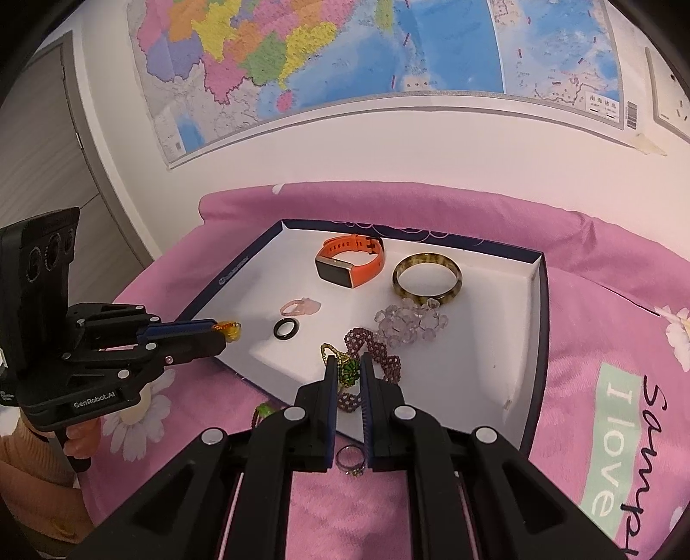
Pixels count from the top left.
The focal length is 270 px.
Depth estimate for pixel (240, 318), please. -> 250 millimetres or so.
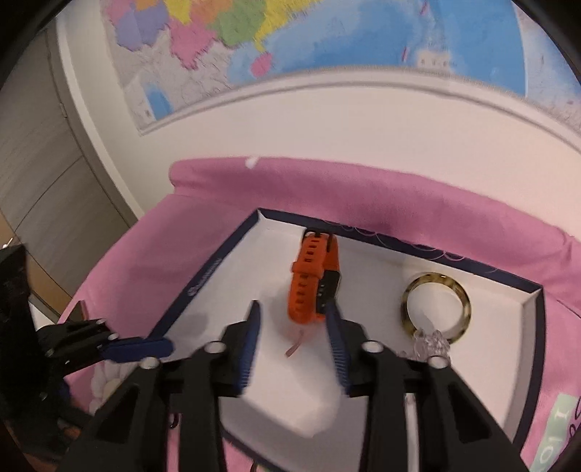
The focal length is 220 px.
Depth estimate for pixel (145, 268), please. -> 268 millimetres or so.
